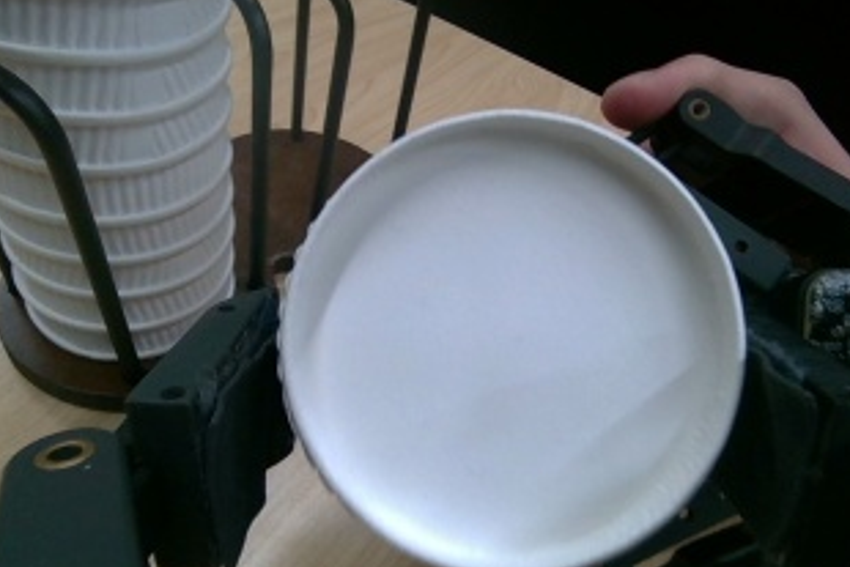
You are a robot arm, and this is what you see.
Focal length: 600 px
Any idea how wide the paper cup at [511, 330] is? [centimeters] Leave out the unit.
6.1
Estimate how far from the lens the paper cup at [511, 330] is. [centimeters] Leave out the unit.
8.5
